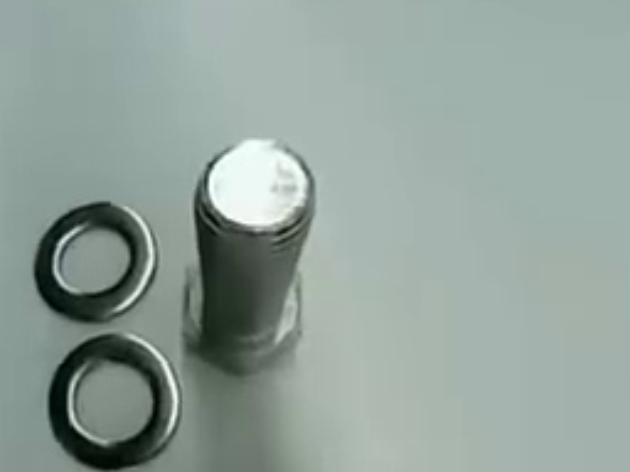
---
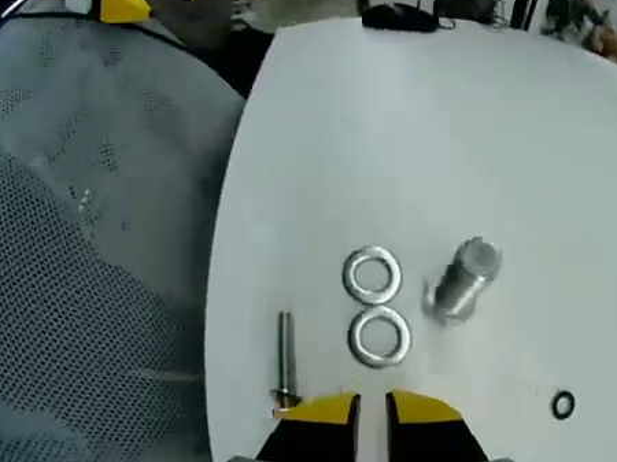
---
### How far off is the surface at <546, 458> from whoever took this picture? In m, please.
0.087

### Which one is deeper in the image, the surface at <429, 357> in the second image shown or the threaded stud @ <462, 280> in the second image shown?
surface at <429, 357> in the second image shown

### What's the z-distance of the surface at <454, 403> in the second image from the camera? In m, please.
0.126

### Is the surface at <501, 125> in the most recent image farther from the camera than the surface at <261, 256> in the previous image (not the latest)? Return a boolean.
True

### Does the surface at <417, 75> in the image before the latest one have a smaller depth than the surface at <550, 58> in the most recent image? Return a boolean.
True

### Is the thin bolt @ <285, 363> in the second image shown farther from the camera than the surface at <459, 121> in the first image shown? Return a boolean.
False

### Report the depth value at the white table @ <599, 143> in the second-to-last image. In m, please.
0.203

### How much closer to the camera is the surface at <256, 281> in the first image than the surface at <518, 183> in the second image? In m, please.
0.085

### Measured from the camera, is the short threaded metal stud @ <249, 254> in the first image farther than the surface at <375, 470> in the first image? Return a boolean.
False

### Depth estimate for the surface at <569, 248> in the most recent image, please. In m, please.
0.148

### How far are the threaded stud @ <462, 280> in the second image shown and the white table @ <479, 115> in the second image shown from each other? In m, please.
0.202

